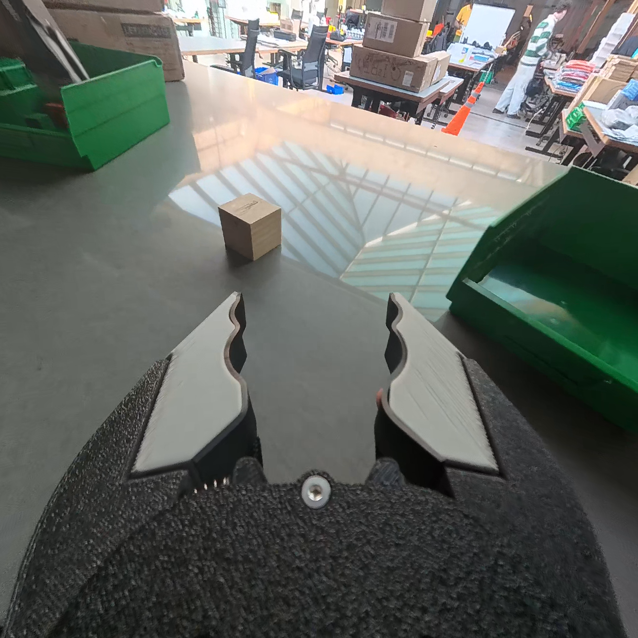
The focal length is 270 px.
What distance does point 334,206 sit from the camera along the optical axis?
0.43 m

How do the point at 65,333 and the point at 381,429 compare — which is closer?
the point at 381,429

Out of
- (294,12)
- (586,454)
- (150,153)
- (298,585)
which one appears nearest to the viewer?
(298,585)

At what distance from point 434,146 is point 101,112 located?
0.69 meters

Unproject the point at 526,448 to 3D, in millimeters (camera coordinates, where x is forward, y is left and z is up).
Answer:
(63, -49, -31)

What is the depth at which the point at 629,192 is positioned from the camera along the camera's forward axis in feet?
1.10

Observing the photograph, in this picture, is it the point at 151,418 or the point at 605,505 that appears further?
the point at 605,505

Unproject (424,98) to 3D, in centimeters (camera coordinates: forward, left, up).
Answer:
(202.1, -79.4, 166.4)

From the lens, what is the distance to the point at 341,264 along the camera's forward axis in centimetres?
34.0

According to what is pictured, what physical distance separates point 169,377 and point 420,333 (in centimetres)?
8.7

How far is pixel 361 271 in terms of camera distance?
0.33 meters

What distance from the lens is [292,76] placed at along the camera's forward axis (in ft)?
12.22

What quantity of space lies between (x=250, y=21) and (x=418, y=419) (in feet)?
13.42

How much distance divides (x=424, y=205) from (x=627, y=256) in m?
0.28

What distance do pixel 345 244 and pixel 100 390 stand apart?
0.998 ft

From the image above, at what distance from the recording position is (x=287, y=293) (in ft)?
0.97

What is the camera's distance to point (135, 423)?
6.8cm

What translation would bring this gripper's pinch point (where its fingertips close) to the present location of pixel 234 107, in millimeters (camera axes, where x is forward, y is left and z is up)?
(546, 220, 537)

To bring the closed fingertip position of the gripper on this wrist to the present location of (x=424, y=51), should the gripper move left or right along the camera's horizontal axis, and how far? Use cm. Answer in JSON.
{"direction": "right", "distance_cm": 182.2}

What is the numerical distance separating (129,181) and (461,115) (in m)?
4.94

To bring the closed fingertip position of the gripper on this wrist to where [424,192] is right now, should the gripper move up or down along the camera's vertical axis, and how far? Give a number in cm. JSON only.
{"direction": "up", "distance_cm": 22.2}

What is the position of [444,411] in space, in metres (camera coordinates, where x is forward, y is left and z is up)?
(0.072, -0.034, -0.025)

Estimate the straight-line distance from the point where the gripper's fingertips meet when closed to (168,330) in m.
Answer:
0.17

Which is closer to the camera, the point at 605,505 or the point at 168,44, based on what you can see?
the point at 605,505

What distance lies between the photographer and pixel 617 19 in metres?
4.08

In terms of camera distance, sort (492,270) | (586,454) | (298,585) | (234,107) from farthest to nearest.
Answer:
(234,107)
(492,270)
(586,454)
(298,585)

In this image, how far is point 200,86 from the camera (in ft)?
2.60
